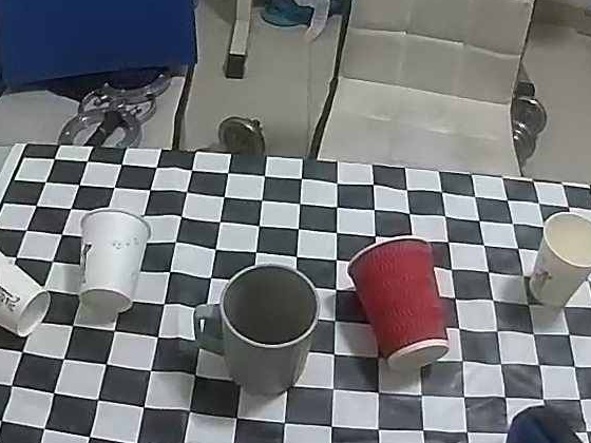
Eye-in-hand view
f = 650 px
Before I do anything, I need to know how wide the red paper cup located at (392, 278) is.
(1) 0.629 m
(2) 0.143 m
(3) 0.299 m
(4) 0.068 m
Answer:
(4) 0.068 m
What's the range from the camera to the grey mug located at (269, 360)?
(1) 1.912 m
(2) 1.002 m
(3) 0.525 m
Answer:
(3) 0.525 m
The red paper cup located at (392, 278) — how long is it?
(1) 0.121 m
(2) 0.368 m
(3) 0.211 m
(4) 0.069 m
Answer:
(1) 0.121 m
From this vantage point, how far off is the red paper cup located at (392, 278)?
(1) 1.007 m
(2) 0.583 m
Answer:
(2) 0.583 m
